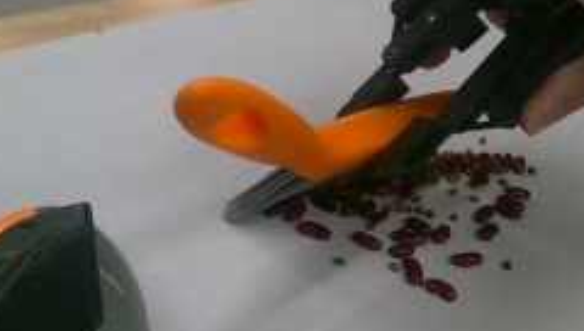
Looking through the camera, the point at 35,62 is about 14.9 inches away.
Relative to the camera, the point at 100,69 sits at a depth of 15.1 inches.
The real-world distance between the point at 448,227 and the point at 100,69 is approximately 10.3 inches.
